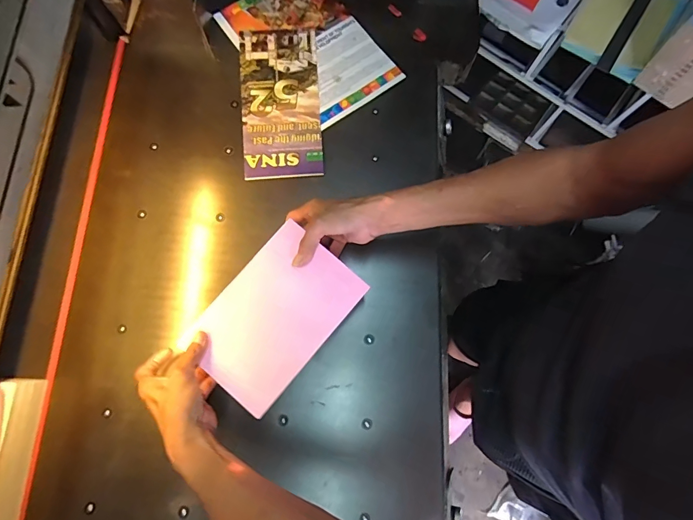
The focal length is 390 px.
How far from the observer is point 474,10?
2.292 ft

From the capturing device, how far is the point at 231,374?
1.577ft

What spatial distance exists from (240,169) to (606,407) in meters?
0.554

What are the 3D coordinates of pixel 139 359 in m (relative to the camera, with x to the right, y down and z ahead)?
(-0.294, 0.141, 0.552)

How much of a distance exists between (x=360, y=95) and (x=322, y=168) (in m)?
0.154

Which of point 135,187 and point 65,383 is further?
point 135,187

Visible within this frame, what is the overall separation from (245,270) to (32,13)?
0.314m

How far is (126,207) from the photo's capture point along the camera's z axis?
601 millimetres

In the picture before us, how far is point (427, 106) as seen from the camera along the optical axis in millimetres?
672

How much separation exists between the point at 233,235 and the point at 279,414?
0.887 ft

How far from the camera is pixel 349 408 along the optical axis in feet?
1.784

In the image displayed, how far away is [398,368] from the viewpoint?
558 mm

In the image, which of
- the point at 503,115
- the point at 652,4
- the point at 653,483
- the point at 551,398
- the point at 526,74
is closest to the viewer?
the point at 653,483

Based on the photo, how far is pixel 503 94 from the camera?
5.269 ft

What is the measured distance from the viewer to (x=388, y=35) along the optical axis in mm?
678

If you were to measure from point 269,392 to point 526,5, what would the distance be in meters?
1.271

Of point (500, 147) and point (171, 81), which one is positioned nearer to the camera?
point (171, 81)

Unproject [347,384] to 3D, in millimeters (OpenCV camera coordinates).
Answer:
(2, 176, 548)

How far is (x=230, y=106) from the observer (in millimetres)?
650

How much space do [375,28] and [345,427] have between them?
0.659 m

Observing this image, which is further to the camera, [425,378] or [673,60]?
[673,60]

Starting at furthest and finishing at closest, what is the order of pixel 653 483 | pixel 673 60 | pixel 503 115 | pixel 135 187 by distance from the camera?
pixel 503 115 > pixel 673 60 > pixel 135 187 > pixel 653 483

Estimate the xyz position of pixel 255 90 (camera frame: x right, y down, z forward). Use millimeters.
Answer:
(-153, -286, 654)
